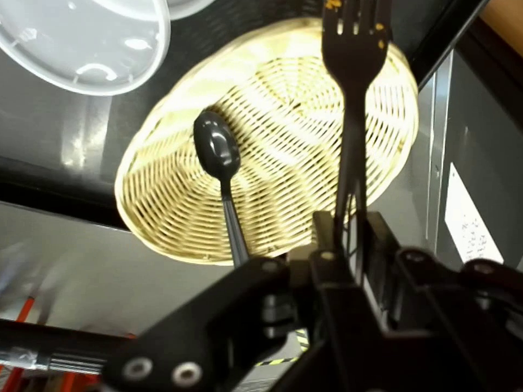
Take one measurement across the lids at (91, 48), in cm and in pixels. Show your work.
Real size ≈ 11.0 cm
Opposite edges: (0, 48), (168, 48)
Size in the image = 168 − 0 = 168 px
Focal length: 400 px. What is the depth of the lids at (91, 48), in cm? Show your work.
Depth = focal length × real size ÷ size in the image = 400 × 11.0 ÷ 168 = 26.2 cm
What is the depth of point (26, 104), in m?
0.300
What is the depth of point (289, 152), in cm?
33.3
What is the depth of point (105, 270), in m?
1.778
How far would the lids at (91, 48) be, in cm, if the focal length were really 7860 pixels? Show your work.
Depth = focal length × real size ÷ size in the image = 7860 × 11.0 ÷ 168 = 514.6 cm
